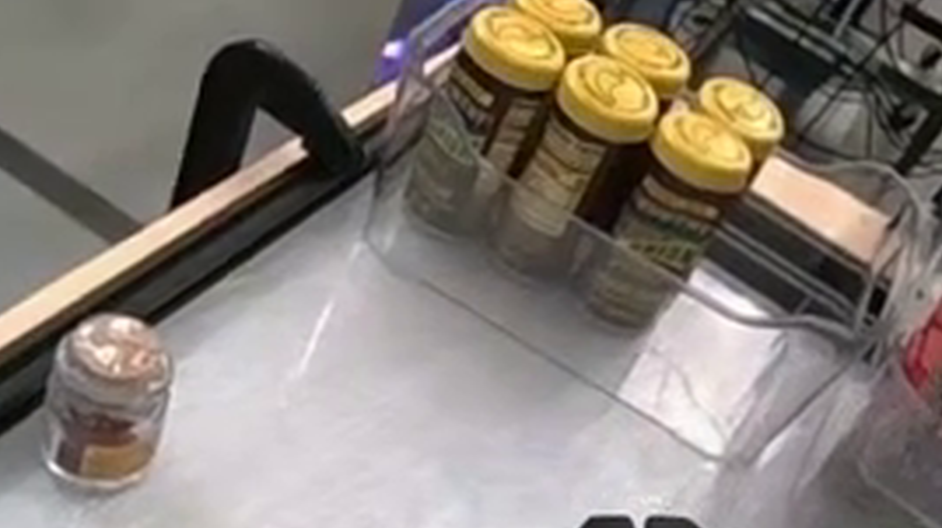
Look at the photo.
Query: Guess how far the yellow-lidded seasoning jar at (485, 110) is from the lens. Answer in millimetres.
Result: 543mm
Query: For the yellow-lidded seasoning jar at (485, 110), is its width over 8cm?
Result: No
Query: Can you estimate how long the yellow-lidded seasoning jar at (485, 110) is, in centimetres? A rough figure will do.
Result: 11cm
